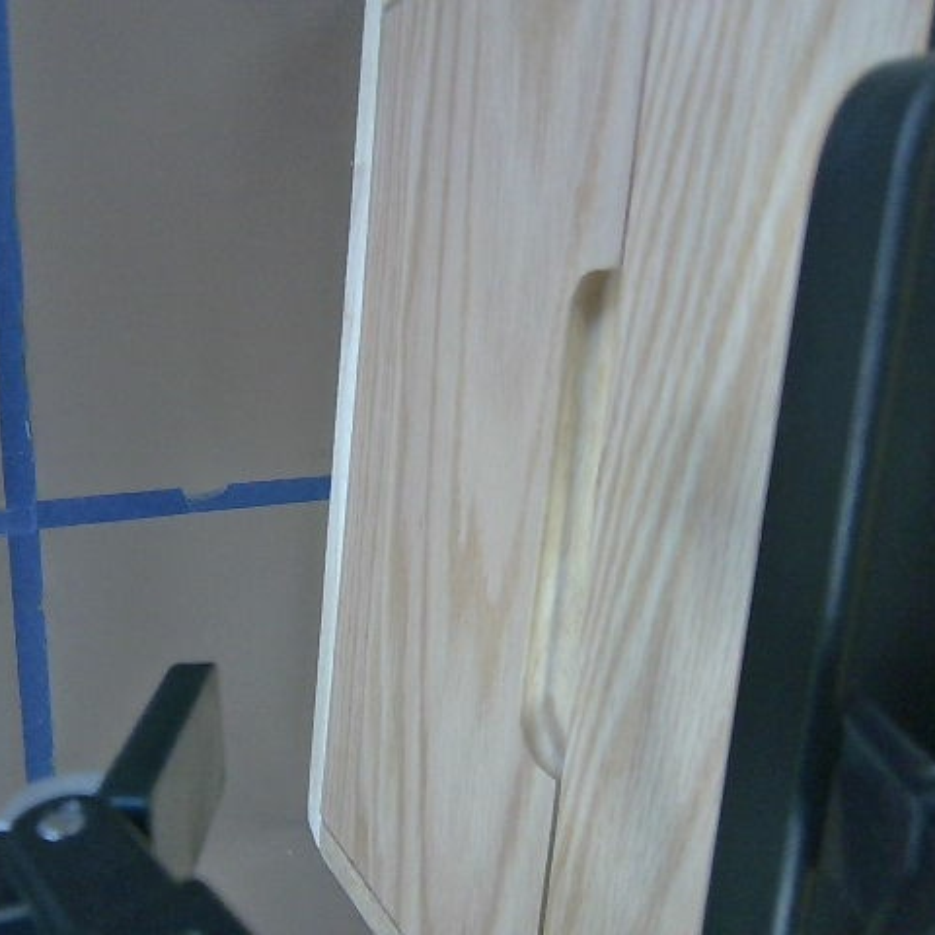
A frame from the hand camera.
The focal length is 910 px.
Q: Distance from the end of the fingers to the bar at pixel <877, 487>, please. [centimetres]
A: 7.1 cm
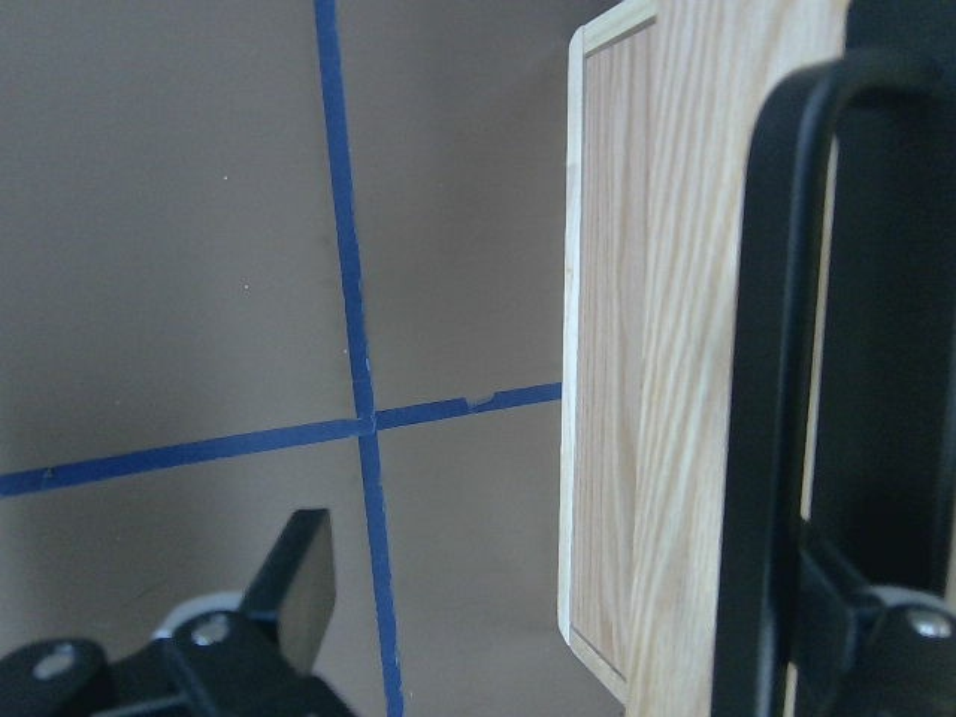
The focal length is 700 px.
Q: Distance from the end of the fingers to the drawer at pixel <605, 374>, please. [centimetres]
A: 19.6 cm
